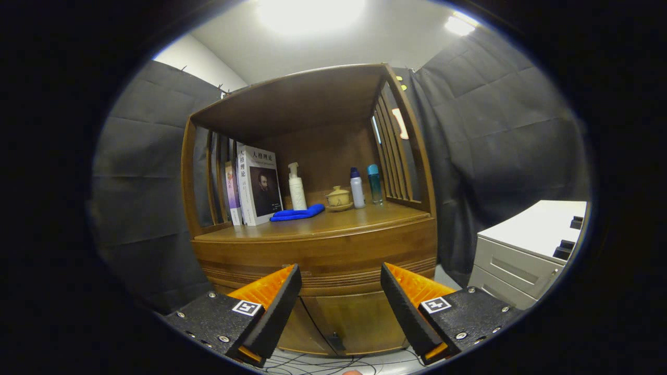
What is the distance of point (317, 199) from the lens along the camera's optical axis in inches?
25.07

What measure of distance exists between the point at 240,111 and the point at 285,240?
41.2 cm

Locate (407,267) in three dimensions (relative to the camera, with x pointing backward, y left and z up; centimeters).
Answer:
(-25.1, -11.9, -14.4)

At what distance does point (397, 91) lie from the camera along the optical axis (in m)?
0.24

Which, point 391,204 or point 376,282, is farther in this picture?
point 391,204

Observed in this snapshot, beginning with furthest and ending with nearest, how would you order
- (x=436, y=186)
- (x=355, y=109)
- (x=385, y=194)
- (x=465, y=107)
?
(x=436, y=186) → (x=465, y=107) → (x=385, y=194) → (x=355, y=109)

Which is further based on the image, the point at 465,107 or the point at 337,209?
the point at 465,107

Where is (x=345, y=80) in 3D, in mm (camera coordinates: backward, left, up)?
(-316, -16, 306)

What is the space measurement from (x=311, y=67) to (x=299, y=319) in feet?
6.20

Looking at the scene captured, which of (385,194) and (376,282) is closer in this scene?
(376,282)

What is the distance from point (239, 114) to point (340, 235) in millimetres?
462

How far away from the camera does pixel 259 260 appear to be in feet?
0.88

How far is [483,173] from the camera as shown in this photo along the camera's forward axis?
691 millimetres

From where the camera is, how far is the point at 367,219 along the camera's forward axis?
0.33 meters

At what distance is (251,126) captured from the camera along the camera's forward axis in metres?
0.48

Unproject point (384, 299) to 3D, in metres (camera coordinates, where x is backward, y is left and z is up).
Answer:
(-0.253, -0.086, -0.226)

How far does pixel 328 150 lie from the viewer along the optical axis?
2.067ft

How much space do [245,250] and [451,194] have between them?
1.15m

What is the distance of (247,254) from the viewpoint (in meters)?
0.27

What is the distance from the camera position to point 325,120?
571mm

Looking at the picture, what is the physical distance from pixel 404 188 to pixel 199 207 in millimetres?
1057

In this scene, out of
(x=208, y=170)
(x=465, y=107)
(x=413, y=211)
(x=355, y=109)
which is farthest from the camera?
(x=465, y=107)

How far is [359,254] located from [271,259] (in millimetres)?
154
